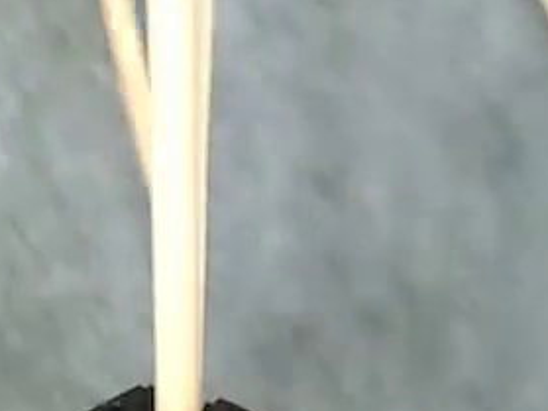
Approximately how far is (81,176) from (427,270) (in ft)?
0.380

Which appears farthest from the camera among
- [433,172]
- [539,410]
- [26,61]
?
[539,410]

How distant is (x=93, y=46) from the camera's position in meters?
0.206

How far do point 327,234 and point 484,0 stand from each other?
0.075 metres

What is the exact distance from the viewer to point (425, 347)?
293mm

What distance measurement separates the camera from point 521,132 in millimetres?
270

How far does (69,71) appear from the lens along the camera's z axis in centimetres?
20.6

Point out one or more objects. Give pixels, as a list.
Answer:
- held chopstick [177,105]

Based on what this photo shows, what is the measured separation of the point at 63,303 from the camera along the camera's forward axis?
23.0 centimetres

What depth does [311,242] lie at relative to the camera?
255 mm

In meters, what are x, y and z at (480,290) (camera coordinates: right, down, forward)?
(0.067, 0.028, 0.292)

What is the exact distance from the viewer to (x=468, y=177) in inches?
10.61

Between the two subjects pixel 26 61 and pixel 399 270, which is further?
pixel 399 270

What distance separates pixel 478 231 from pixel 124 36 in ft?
0.429

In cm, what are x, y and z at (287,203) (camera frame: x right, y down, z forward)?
(0.4, 0.0, 24.6)

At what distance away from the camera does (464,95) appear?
0.839 ft

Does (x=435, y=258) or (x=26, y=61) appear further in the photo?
(x=435, y=258)

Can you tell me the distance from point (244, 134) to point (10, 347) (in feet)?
0.272
